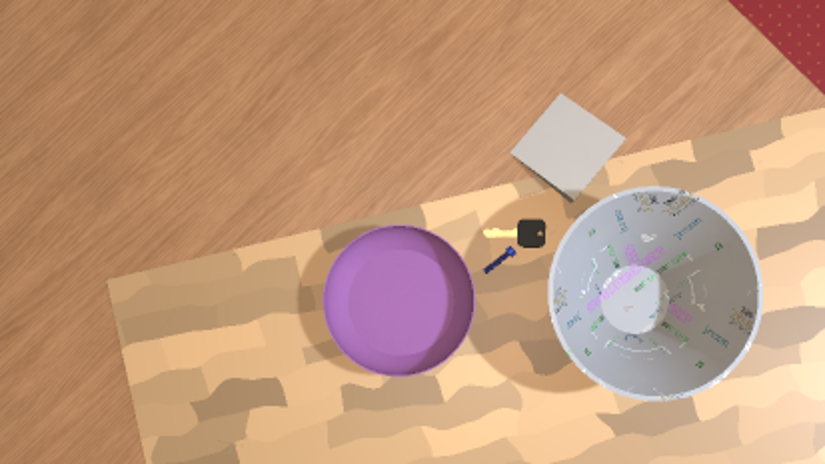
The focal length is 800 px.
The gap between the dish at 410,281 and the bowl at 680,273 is 7.3 cm.
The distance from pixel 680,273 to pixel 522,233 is 13.9 cm.
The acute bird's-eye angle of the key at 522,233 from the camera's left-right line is 1°.
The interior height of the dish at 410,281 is 2.4 cm.
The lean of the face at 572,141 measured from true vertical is 76°.
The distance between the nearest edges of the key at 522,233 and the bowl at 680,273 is 4.7 cm.
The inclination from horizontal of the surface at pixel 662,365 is 55°.
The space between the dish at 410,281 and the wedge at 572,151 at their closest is 10.1 cm.
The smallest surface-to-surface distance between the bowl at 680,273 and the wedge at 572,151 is 4.6 cm.
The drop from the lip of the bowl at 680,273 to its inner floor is 7.3 cm.
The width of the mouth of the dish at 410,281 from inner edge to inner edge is 12.6 cm.
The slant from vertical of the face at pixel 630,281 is 90°.
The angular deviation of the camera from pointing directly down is 9°.
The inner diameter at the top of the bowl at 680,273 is 16.1 cm.
